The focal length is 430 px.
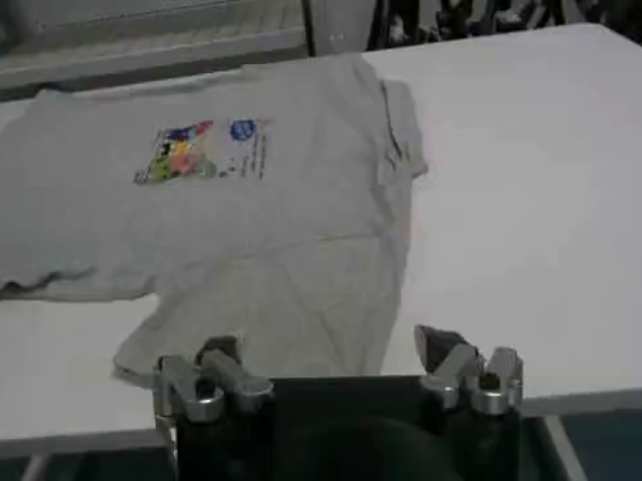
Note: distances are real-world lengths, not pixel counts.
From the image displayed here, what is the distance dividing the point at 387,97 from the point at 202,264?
1.083 feet

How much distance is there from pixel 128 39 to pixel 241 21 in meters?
0.32

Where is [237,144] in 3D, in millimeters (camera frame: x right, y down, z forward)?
(-99, -113, 515)

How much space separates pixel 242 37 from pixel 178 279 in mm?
898

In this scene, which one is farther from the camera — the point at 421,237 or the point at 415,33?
the point at 415,33

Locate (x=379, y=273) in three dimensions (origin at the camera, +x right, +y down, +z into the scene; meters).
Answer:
(0.045, 0.025, 0.330)

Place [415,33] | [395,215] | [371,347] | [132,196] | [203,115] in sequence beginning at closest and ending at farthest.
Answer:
[371,347]
[395,215]
[132,196]
[203,115]
[415,33]

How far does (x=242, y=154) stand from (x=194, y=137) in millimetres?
90

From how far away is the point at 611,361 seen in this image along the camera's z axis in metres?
0.26

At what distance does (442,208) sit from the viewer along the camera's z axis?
1.247 ft

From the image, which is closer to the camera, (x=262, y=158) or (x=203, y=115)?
(x=262, y=158)

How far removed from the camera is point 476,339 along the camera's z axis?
27.8 cm

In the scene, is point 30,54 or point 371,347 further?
point 30,54

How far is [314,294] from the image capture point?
12.71 inches

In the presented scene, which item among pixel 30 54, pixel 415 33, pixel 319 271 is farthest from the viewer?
pixel 30 54

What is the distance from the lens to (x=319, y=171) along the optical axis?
0.45 meters

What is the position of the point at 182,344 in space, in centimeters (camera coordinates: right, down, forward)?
(-9.7, 7.3, 30.2)

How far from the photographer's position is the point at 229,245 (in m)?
0.38

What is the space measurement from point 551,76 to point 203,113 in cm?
45.9

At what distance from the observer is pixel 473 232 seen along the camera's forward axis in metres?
0.35

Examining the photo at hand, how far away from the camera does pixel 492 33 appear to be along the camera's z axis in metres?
1.13

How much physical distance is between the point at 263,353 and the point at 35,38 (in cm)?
151.7

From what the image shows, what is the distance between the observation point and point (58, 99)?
2.316ft
